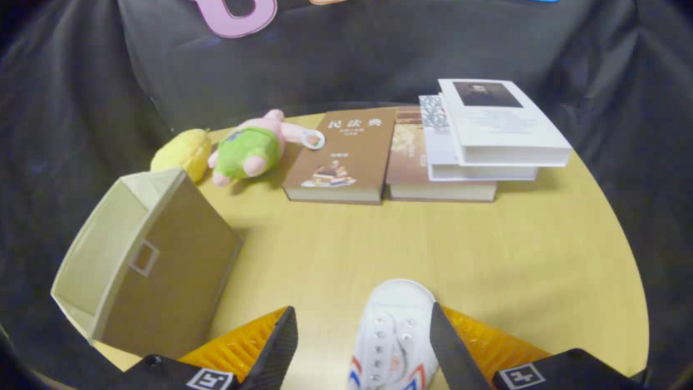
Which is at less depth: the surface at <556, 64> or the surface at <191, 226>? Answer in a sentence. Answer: Of the surface at <556, 64> and the surface at <191, 226>, the one in front from the camera's view is the surface at <191, 226>.
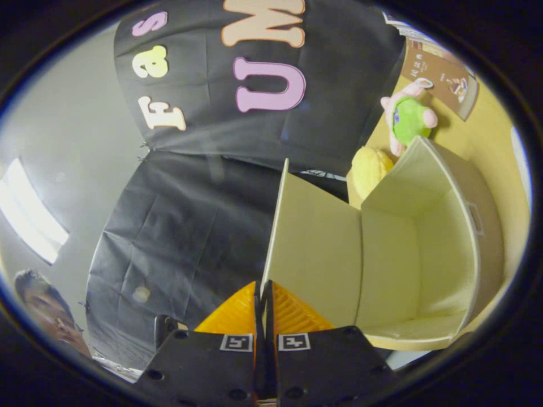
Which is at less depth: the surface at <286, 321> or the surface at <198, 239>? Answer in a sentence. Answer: Of the surface at <286, 321> and the surface at <198, 239>, the one in front from the camera's view is the surface at <286, 321>.
